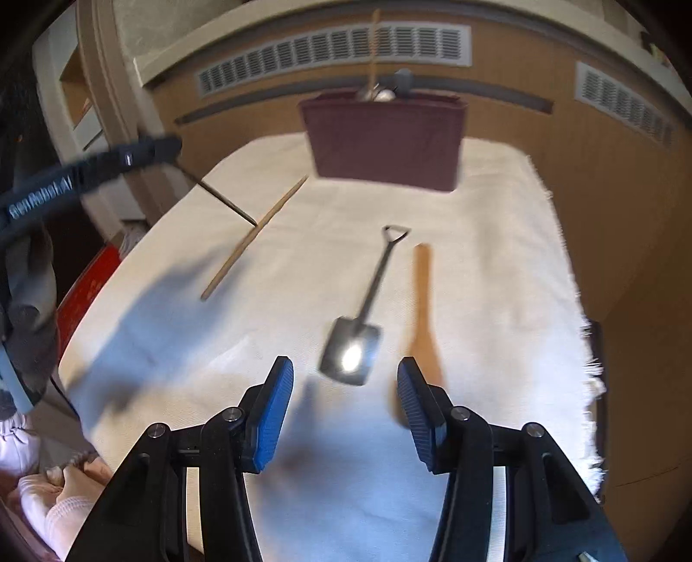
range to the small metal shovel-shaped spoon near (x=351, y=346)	170 mm
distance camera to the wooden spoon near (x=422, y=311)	178 mm
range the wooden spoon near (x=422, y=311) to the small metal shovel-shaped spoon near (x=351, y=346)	54 mm
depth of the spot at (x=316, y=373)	160 mm
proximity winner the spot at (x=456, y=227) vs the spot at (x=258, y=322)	the spot at (x=258, y=322)
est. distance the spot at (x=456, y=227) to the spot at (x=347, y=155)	150 mm
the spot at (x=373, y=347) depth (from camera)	167 mm
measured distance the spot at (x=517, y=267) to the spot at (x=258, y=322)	208 mm
